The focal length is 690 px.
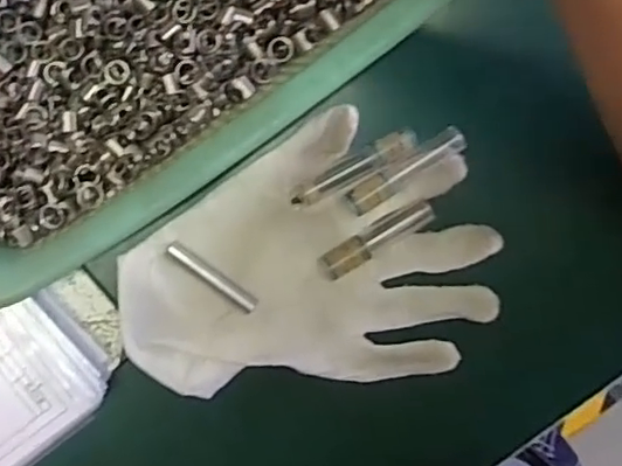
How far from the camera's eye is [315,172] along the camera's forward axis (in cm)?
32.7

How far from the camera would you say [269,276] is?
32.8cm

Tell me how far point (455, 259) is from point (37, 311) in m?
0.195

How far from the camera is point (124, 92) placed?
29.3cm

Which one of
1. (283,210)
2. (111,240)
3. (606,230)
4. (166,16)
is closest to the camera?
(111,240)

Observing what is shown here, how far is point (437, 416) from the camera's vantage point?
416mm

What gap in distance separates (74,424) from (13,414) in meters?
0.027

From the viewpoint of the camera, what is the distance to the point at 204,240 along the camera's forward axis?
0.323m

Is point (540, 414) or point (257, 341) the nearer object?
point (257, 341)

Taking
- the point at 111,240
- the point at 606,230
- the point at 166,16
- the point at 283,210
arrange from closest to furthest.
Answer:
the point at 111,240 < the point at 166,16 < the point at 283,210 < the point at 606,230

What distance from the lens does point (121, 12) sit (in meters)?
0.292

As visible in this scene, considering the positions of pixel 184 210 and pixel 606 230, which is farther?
pixel 606 230

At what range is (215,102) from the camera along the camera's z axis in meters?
0.285

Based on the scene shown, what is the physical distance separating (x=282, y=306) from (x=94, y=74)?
13.8 cm

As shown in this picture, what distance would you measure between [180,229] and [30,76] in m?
0.096

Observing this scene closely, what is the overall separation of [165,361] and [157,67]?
0.135 metres

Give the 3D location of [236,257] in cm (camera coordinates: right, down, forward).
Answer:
(-3.6, 1.2, 32.6)

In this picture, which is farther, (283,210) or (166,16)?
(283,210)

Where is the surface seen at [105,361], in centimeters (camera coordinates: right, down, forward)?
(-9.6, 6.0, 31.4)

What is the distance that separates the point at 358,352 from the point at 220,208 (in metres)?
0.094

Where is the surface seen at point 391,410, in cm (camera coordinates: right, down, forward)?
(4.6, 10.5, 41.9)

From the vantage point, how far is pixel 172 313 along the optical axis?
319 mm

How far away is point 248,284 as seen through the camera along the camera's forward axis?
12.88 inches
